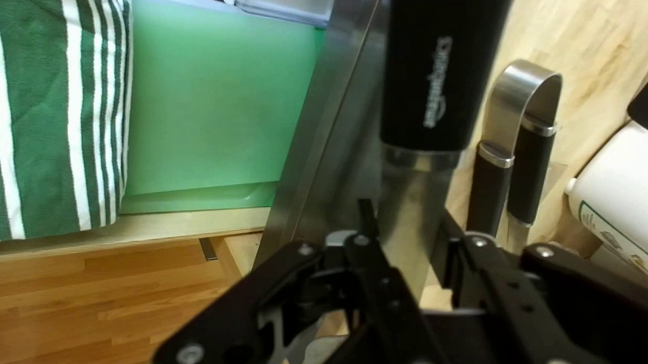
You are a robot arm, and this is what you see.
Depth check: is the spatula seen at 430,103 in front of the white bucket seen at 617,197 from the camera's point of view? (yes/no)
Yes.
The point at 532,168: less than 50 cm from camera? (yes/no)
Yes.
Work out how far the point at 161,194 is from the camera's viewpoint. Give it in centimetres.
63.0 cm.
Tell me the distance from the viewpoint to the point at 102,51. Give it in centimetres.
41.6 cm.
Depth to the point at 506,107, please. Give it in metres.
0.264 m.
